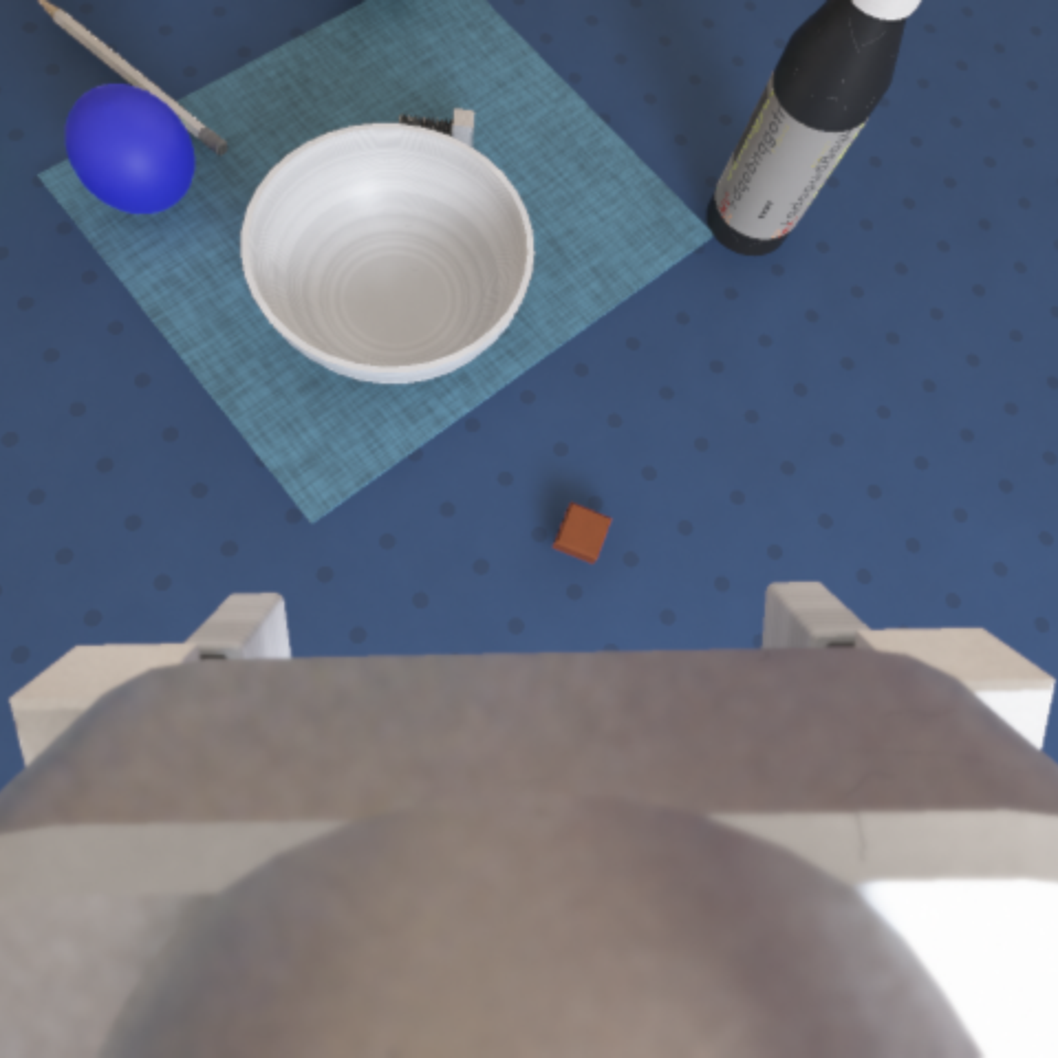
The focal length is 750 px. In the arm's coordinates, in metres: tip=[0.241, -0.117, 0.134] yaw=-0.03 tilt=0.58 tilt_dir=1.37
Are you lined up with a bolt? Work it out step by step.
Bolt: pixel (455, 128)
Where the gripper would land: (475, 702)
Error right in the picture ≈ -0.011 m
Error up in the picture ≈ 0.297 m
Picture right, in the arm's axes = (cos(yaw), sin(yaw)) = (cos(-0.03), sin(-0.03)) = (1.000, -0.030)
Picture up, in the arm's axes = (-sin(yaw), cos(yaw)) = (0.030, 1.000)
Move = error right · picture right + error up · picture up = -0.011 · (1.000, -0.030) + 0.297 · (0.030, 1.000) = (-0.002, 0.297) m
Goal = tip + move = (0.241, -0.117) + (-0.002, 0.297) = (0.239, 0.180) m
Length of the move = √((-0.002)² + 0.297²) = 0.297 m
Lined up (within 0.02 m)? 0.297 ≥ 0.02, so no
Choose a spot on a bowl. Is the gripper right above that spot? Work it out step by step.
Bowl: pixel (386, 252)
Where the gripper would land: (475, 702)
Error right in the picture ≈ -0.046 m
Error up in the picture ≈ 0.229 m
Picture right, in the arm's axes = (cos(yaw), sin(yaw)) = (cos(-0.03), sin(-0.03)) = (1.000, -0.030)
Picture up, in the arm's axes = (-sin(yaw), cos(yaw)) = (0.030, 1.000)
Move = error right · picture right + error up · picture up = -0.046 · (1.000, -0.030) + 0.229 · (0.030, 1.000) = (-0.039, 0.230) m
Goal = tip + move = (0.241, -0.117) + (-0.039, 0.230) = (0.202, 0.113) m
Length of the move = √((-0.039)² + 0.230²) = 0.233 m
Lined up (within 0.02 m)? 0.233 ≥ 0.02, so no
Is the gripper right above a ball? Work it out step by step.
Ball: pixel (128, 148)
Where the gripper would land: (475, 702)
Error right in the picture ≈ -0.159 m
Error up in the picture ≈ 0.245 m
Picture right, in the arm's axes = (cos(yaw), sin(yaw)) = (cos(-0.03), sin(-0.03)) = (1.000, -0.030)
Picture up, in the arm's axes = (-sin(yaw), cos(yaw)) = (0.030, 1.000)
Move = error right · picture right + error up · picture up = -0.159 · (1.000, -0.030) + 0.245 · (0.030, 1.000) = (-0.152, 0.250) m
Goal = tip + move = (0.241, -0.117) + (-0.152, 0.250) = (0.089, 0.133) m
Length of the move = √((-0.152)² + 0.250²) = 0.293 m
Lined up (within 0.02 m)? 0.293 ≥ 0.02, so no
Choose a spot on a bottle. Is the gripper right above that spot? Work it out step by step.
Bottle: pixel (805, 120)
Where the gripper would land: (475, 702)
Error right in the picture ≈ 0.141 m
Error up in the picture ≈ 0.242 m
Picture right, in the arm's axes = (cos(yaw), sin(yaw)) = (cos(-0.03), sin(-0.03)) = (1.000, -0.030)
Picture up, in the arm's axes = (-sin(yaw), cos(yaw)) = (0.030, 1.000)
Move = error right · picture right + error up · picture up = 0.141 · (1.000, -0.030) + 0.242 · (0.030, 1.000) = (0.148, 0.238) m
Goal = tip + move = (0.241, -0.117) + (0.148, 0.238) = (0.389, 0.121) m
Length of the move = √(0.148² + 0.238²) = 0.280 m
Lined up (within 0.02 m)? 0.280 ≥ 0.02, so no
